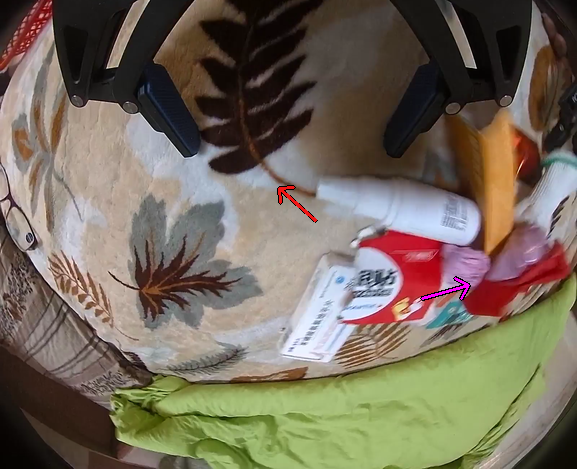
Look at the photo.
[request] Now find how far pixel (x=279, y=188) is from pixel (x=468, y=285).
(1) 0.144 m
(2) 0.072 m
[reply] (1) 0.144 m
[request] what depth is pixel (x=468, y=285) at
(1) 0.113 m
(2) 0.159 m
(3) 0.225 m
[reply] (1) 0.113 m
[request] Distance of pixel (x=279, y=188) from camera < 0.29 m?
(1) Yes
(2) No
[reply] (1) Yes
